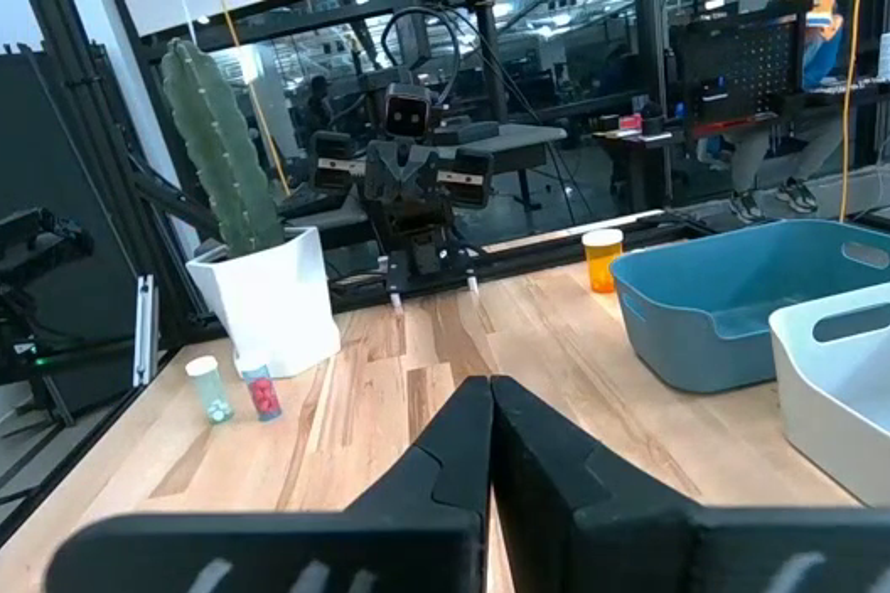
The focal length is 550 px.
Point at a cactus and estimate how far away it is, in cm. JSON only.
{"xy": [208, 118], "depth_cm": 54.8}
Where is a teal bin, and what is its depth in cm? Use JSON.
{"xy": [703, 287], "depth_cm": 51.1}
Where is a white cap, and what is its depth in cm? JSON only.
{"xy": [602, 236], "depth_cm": 64.3}
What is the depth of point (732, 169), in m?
3.019
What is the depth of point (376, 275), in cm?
81.6
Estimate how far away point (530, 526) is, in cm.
7.3
